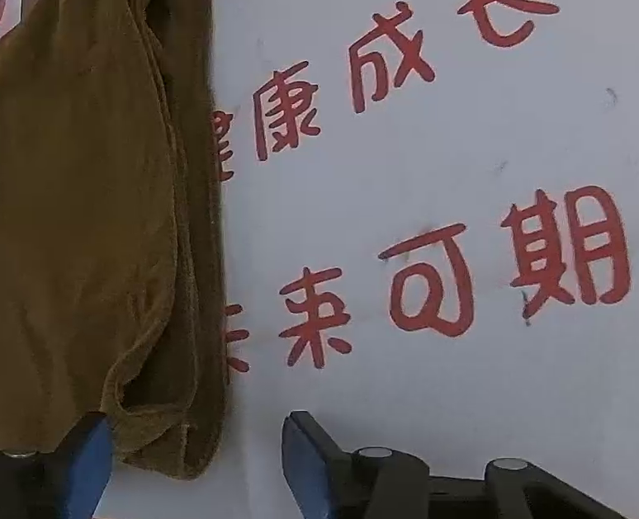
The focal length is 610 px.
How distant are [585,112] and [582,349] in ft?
0.17

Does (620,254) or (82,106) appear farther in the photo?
(82,106)

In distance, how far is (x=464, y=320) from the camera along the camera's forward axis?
142mm

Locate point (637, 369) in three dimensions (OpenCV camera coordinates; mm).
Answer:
(68, 22, 115)

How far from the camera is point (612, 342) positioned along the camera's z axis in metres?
0.12

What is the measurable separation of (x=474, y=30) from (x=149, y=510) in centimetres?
18.7

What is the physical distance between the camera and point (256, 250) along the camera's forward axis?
18.5 cm

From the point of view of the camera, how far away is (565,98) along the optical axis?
13.0 centimetres

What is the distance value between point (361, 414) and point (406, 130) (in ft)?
0.24

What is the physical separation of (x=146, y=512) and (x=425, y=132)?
16.0 centimetres

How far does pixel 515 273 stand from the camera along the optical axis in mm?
135

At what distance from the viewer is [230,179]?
0.19 m

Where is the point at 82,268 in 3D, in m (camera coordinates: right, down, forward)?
(-0.082, 0.003, 0.202)

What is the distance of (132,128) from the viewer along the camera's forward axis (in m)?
0.21

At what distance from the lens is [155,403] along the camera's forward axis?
17.3 centimetres

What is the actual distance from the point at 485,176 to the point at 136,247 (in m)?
0.11

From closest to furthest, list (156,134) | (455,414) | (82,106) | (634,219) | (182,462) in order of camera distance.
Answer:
(634,219) → (455,414) → (182,462) → (156,134) → (82,106)

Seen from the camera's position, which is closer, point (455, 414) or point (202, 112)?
point (455, 414)

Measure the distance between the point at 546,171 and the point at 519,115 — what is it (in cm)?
1.5

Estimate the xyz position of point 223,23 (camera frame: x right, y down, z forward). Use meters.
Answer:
(-0.031, -0.083, 0.204)

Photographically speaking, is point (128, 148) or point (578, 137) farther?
point (128, 148)

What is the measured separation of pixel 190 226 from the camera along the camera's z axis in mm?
194

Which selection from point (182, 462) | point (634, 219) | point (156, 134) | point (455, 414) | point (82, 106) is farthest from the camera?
point (82, 106)
